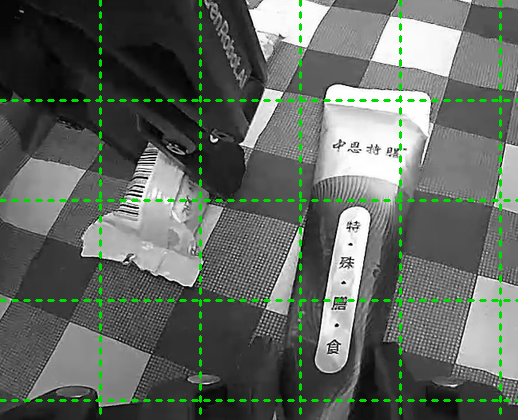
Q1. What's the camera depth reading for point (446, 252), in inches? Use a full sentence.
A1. The z-distance from the camera to point (446, 252) is 7.4 in.

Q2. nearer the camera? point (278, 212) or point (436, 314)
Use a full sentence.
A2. The nearer to the camera, of point (278, 212) and point (436, 314), is point (436, 314).

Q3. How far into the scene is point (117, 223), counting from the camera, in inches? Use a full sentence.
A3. Point (117, 223) sits 7.5 in from the camera.

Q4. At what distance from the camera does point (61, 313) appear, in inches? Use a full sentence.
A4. The estimated depth of point (61, 313) from the camera is 7.7 in.

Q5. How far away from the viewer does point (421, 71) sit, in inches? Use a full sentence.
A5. Along the camera's viewing axis, point (421, 71) is 9.2 in out.

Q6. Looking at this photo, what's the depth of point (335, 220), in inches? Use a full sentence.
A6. Along the camera's viewing axis, point (335, 220) is 6.1 in out.

